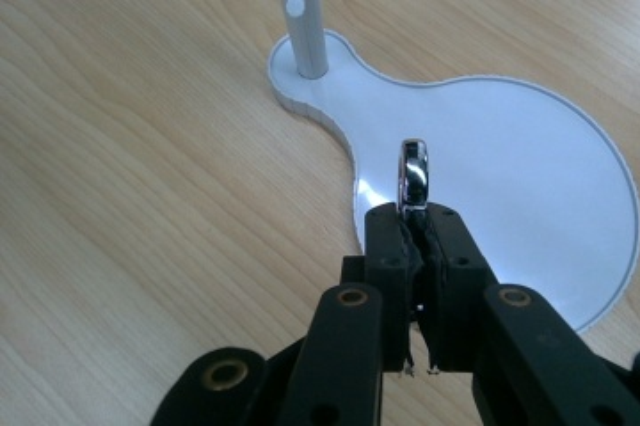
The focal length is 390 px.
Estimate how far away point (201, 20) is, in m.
0.273
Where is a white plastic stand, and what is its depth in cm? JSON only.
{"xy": [530, 173], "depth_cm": 23.3}
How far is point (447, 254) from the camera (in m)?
0.082
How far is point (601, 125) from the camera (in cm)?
25.7
